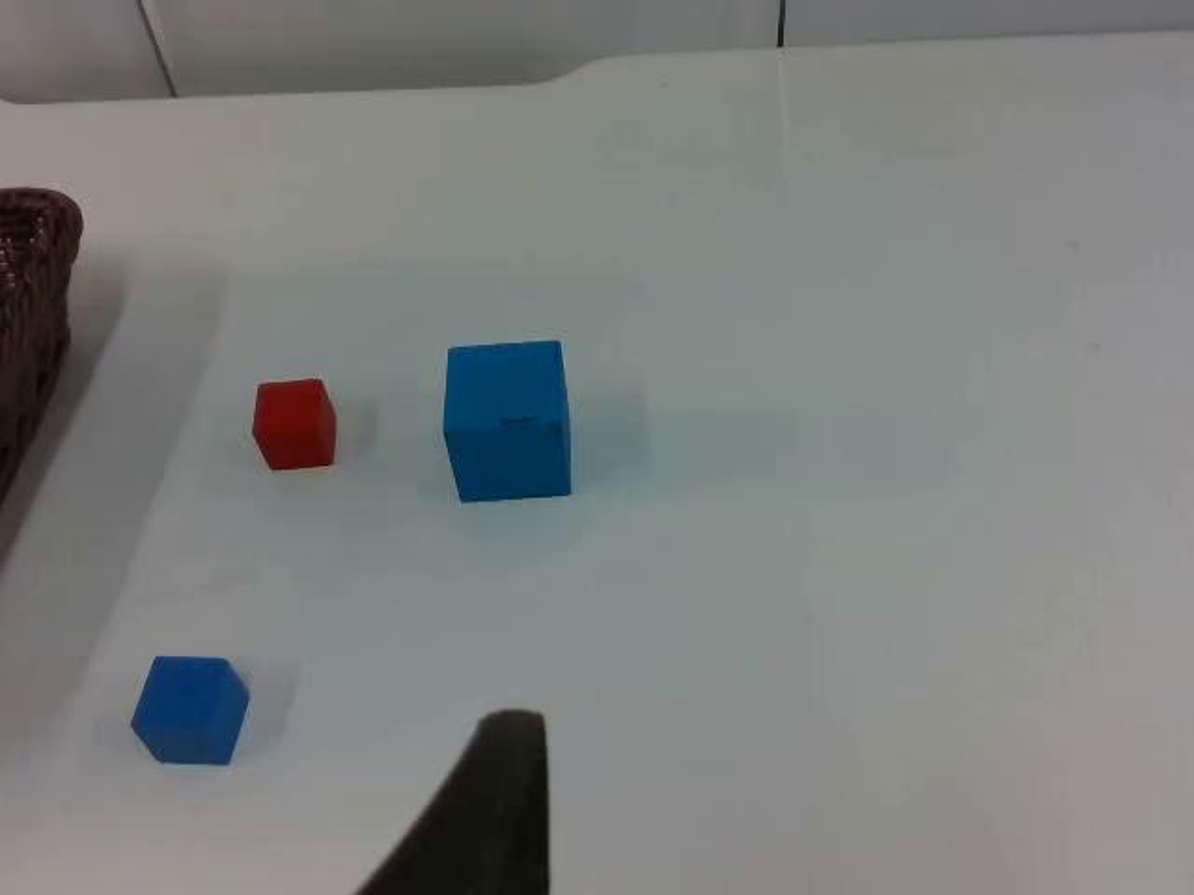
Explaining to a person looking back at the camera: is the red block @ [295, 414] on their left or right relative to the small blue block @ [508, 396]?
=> right
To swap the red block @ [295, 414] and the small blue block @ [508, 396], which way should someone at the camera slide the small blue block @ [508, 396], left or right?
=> left
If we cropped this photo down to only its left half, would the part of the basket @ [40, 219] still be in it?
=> yes
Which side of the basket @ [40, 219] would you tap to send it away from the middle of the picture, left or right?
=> right
